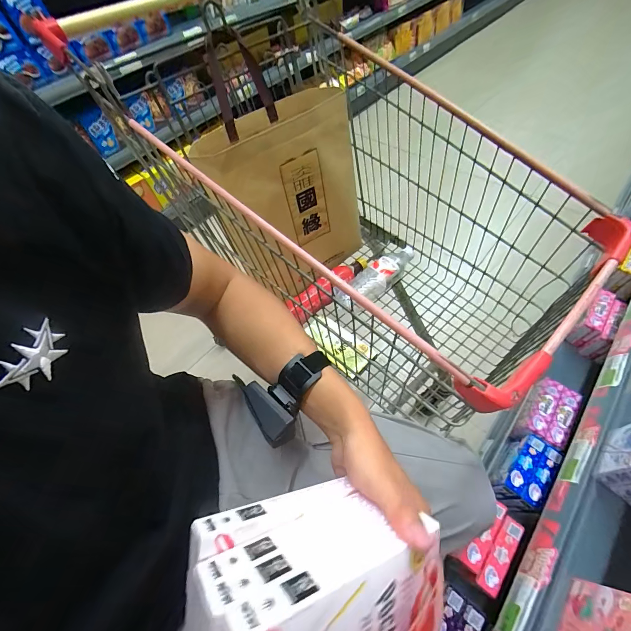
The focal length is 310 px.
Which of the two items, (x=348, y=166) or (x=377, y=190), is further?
(x=377, y=190)

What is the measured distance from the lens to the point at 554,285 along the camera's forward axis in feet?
1.716

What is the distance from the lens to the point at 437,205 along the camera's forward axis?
62.7cm

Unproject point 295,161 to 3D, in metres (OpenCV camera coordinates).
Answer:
(-0.035, -0.270, 0.534)

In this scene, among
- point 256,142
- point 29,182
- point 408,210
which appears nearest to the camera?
point 29,182

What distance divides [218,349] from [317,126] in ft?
2.668

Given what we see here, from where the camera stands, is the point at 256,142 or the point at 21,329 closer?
the point at 21,329

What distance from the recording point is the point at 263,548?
201mm

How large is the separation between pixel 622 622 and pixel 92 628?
0.492 metres

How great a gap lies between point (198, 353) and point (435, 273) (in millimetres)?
815

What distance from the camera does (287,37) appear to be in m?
0.602

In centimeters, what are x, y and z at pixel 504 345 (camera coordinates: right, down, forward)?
(37.3, 5.7, 61.3)

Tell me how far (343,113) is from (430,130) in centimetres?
15.9

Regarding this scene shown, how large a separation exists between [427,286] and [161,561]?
0.648 metres

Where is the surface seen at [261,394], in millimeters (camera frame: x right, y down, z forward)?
(-58, 82, 328)

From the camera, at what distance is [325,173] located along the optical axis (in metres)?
0.592

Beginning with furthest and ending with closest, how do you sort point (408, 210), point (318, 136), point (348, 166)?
1. point (408, 210)
2. point (348, 166)
3. point (318, 136)

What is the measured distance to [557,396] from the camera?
2.393 feet

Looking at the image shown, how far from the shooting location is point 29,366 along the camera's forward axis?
16.3 centimetres

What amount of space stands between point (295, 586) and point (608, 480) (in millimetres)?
522

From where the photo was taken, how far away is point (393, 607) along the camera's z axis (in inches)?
7.62

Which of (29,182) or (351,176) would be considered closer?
(29,182)

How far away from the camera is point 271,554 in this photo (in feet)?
0.637
